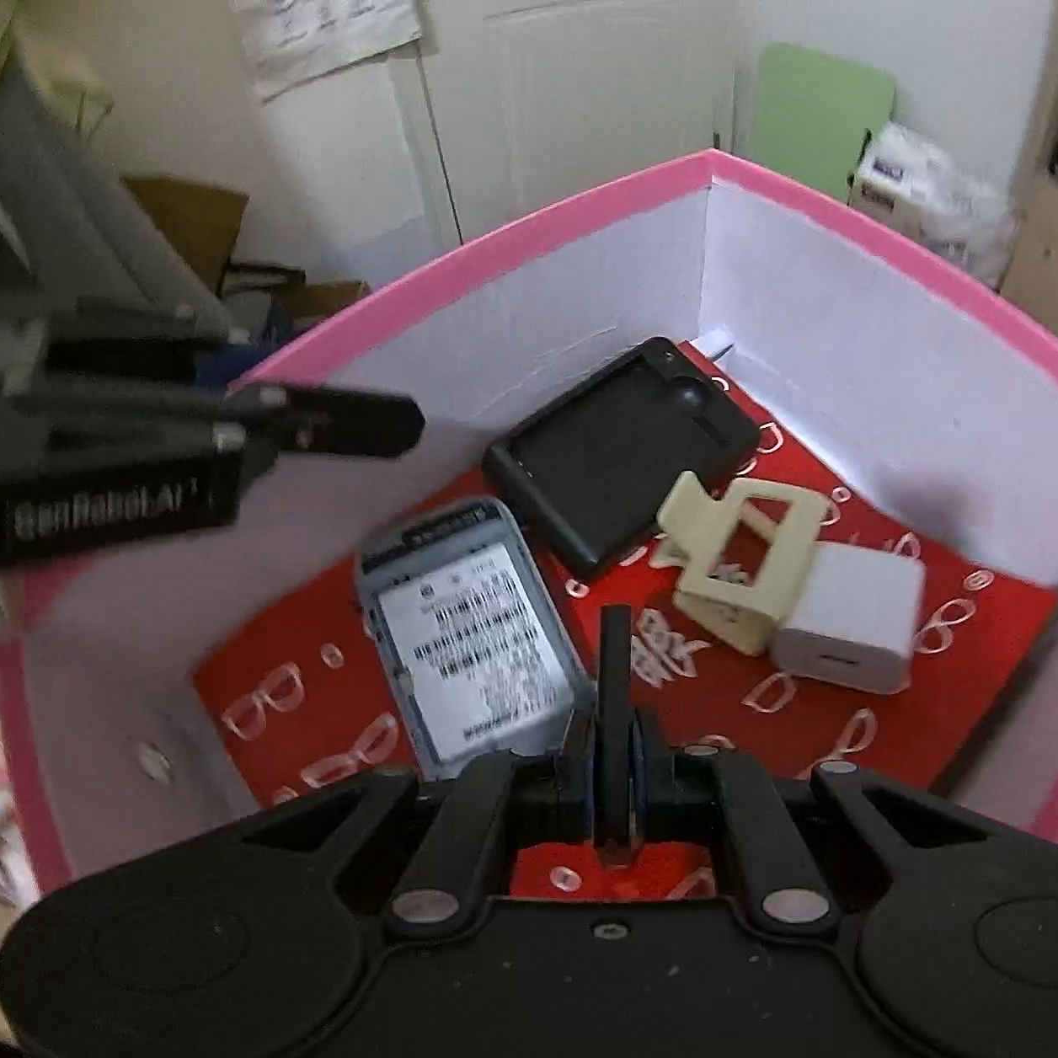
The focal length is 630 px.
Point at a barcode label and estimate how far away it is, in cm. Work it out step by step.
Position in the image: (467, 633)
Edges: (439, 570), (510, 734)
Size in pixels = √((510 − 439)² + (734 − 570)²) = 179 px
Physical size ≈ 6.0 cm
Depth = focal length × physical size ÷ size in pixels = 630 × 6.0 ÷ 179 = 21.1 cm
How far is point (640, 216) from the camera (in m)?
0.20
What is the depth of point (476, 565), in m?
0.21
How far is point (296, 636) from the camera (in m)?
0.20
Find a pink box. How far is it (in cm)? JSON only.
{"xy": [924, 264], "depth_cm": 16.2}
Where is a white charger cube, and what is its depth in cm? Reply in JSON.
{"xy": [850, 619], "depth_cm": 18.7}
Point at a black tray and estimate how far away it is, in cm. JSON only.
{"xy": [618, 446], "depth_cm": 22.5}
